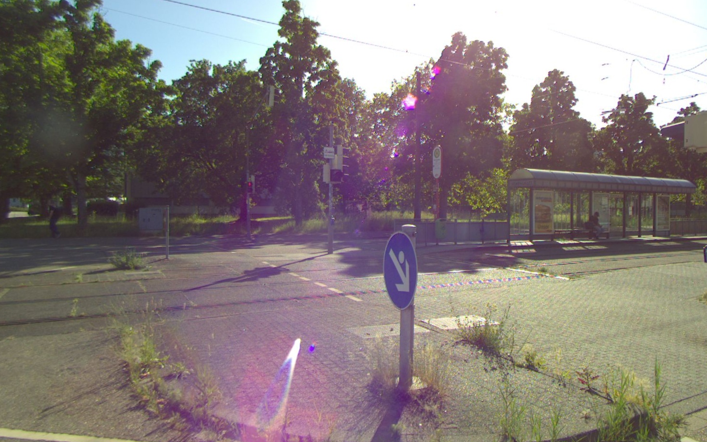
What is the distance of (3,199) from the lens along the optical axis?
27.3 meters

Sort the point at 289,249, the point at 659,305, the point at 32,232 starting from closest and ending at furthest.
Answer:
the point at 659,305 < the point at 289,249 < the point at 32,232

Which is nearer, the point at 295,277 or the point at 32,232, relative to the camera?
the point at 295,277

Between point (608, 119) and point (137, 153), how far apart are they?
43.5 meters

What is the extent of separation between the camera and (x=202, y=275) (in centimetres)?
981

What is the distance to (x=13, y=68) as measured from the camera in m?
21.2

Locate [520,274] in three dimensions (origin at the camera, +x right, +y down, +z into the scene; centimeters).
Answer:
(357, 111, 1004)

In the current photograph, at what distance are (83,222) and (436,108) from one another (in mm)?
24553

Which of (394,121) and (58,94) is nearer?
(58,94)

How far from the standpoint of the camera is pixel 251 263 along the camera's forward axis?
38.3ft

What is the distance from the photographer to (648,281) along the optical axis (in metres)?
9.04

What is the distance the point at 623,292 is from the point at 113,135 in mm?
27296

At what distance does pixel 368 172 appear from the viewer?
49572 millimetres

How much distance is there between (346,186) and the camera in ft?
158

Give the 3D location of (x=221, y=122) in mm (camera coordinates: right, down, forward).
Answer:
(-7813, -5621, 28216)

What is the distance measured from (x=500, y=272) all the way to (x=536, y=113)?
33.4 meters

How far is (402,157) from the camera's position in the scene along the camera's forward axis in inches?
1450

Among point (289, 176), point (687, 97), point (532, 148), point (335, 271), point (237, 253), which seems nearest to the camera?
point (335, 271)

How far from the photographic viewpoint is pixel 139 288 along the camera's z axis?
27.0 ft

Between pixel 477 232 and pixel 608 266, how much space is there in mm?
7529

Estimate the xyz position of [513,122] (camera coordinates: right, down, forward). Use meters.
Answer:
(13.91, -8.27, 40.27)

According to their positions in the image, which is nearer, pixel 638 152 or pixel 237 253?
pixel 237 253

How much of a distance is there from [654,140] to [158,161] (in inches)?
1724
